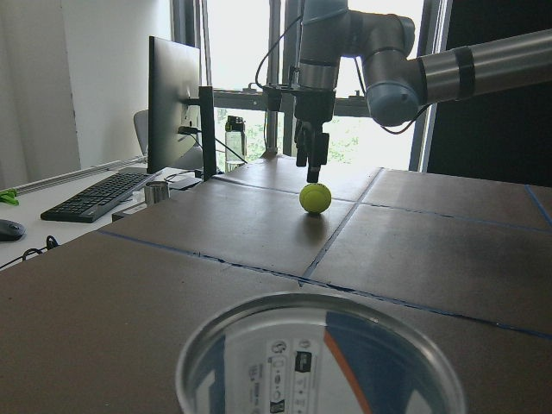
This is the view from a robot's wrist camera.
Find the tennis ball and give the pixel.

(316, 197)

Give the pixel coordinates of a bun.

No bun in view, so I can't say.

